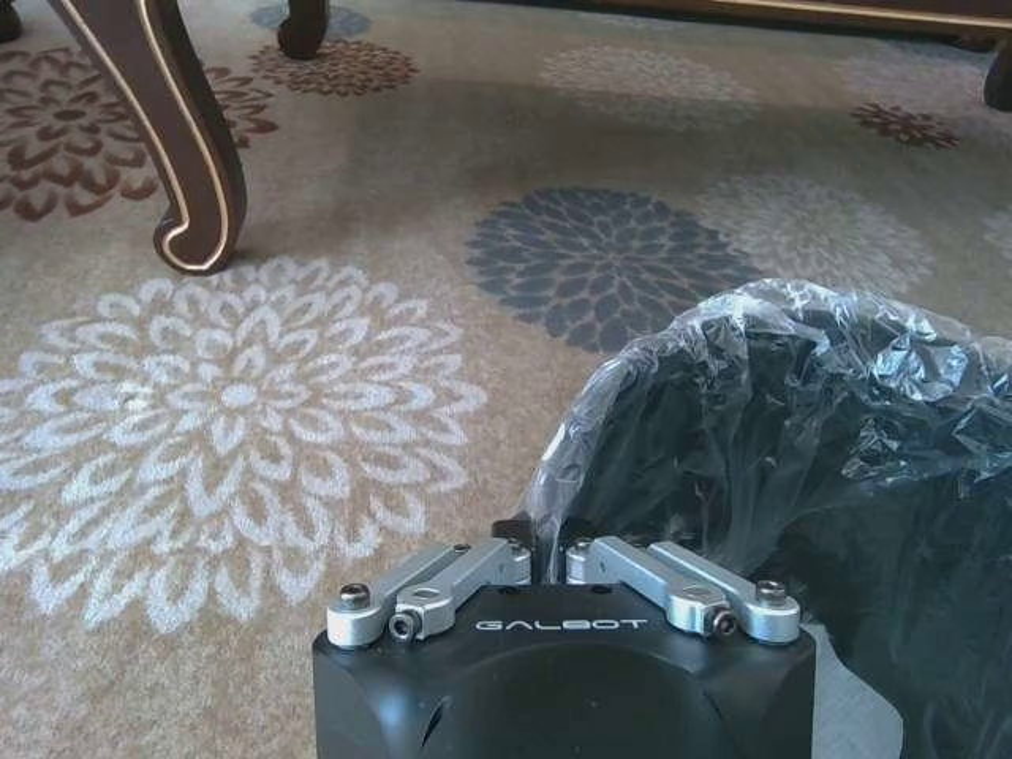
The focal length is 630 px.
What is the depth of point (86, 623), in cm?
42.4
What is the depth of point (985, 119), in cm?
133.7
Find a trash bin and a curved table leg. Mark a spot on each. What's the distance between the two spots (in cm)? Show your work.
Trash bin: pixel (807, 434), depth ≈ 22.9 cm
Curved table leg: pixel (301, 35), depth ≈ 116.2 cm
Difference in the image plane ≈ 84.5 cm
Depth difference = 116.2 - 22.9 = 93.3 cm
Straight-line distance = sqrt(difference in the image plane^2 + depth difference^2) = sqrt(84.5^2 + 93.3^2) = 125.9 cm
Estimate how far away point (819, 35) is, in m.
1.681
